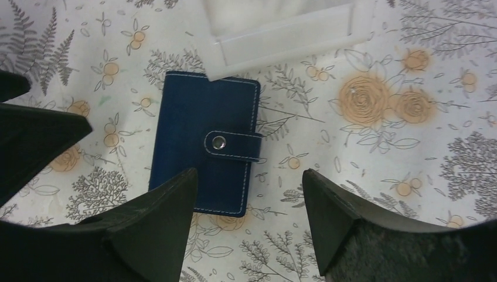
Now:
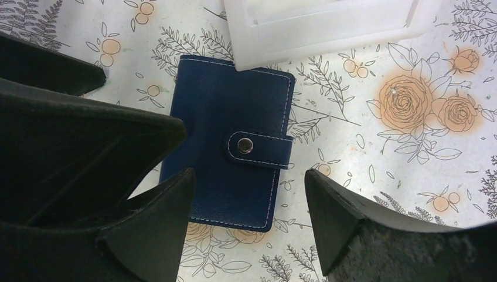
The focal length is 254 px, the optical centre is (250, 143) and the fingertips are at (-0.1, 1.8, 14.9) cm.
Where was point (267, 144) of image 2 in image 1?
[238, 141]
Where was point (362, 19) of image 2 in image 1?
[311, 30]
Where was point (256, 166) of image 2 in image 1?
[230, 160]
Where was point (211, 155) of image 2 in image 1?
[192, 153]
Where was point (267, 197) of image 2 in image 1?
[241, 186]
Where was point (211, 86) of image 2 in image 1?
[190, 95]
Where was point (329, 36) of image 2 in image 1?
[283, 47]
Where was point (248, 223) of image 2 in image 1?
[225, 210]
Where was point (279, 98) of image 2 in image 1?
[248, 101]
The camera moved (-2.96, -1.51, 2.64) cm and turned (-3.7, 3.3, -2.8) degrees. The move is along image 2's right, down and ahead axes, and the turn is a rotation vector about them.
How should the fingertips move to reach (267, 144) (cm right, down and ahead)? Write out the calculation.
In image 1: (238, 141)
Lens distortion: small
Without the rotation = (238, 141) rotated by (3.7, -3.3, 2.8) degrees = (224, 124)
Disparity in x = 224 - 267 = -43 px
Pixels from centre = 224 - 250 = -26 px
Depth = (focal length × move right - pixels from centre × move ahead) / disparity = (254 × (-2.96) - (-26) × 2.64) / (-43) = (-751.84 - (-68.64)) / (-43) = -683.2 / (-43) = 15.9 cm
Right of the camera = (x - centre x) × depth / focal length = (267 - 250) × 15.9 / 254 = 1.1 cm
Down from the camera = (y - centre y) × depth / focal length = (144 - 143) × 15.9 / 254 = 0.1 cm
Offset = (right, down, depth) - fingertips = (1.1, 0.1, 15.9) - (-0.1, 1.8, 14.9) = (1.2, -1.7, 1.0) cm
Would closing now pinch that exact spot? no
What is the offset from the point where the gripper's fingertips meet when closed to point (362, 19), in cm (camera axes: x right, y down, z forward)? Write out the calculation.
In image 1: (311, 30)
Lens distortion: small
Without the rotation = (311, 30) rotated by (3.7, -3.3, 2.8) degrees = (303, 14)
Disparity in x = 303 - 362 = -59 px
Pixels from centre = 303 - 250 = 53 px
Depth = (focal length × move right - pixels from centre × move ahead) / disparity = (254 × (-2.96) - 53 × 2.64) / (-59) = (-751.84 - 139.92) / (-59) = -891.76 / (-59) = 15.1 cm
Right of the camera = (x - centre x) × depth / focal length = (362 - 250) × 15.1 / 254 = 6.7 cm
Down from the camera = (y - centre y) × depth / focal length = (19 - 143) × 15.1 / 254 = -7.4 cm
Offset = (right, down, depth) - fingertips = (6.7, -7.4, 15.1) - (-0.1, 1.8, 14.9) = (6.8, -9.2, 0.2) cm
Would closing now pinch that exact spot? no
